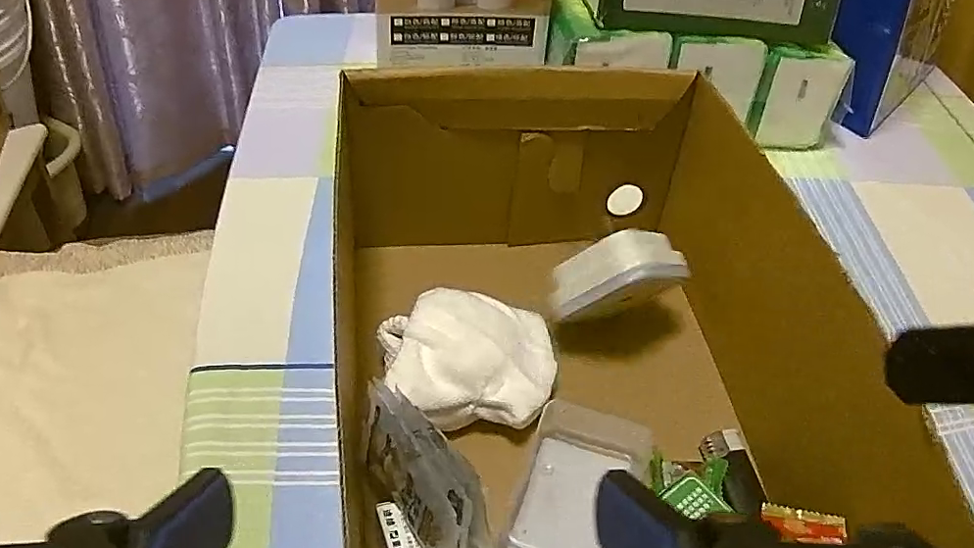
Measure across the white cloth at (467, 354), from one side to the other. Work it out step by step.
Real size ≈ 6.8 cm
Edges: (464, 291), (471, 423)
Size in the image = √((471 - 464)² + (423 - 291)²) = 132 px
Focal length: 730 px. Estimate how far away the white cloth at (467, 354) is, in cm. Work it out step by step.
Depth = focal length · real size / size in the image = 730 · 6.8 / 132 = 37.6 cm
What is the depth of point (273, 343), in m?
0.420
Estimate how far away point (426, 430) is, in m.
0.299
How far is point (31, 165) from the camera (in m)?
1.166
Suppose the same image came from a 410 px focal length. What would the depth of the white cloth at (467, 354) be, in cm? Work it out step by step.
Depth = focal length · real size / size in the image = 410 · 6.8 / 132 = 21.1 cm
